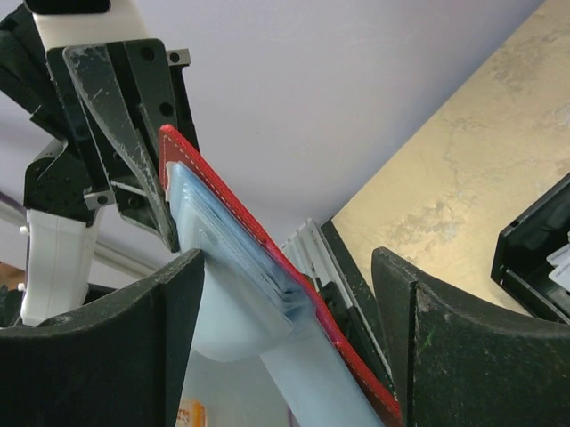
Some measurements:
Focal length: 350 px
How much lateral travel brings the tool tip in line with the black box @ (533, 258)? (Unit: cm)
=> Roughly 26.2 cm right.
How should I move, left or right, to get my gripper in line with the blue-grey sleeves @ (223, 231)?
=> Hmm, left.
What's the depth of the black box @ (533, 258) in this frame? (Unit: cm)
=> Estimated at 37.1 cm.
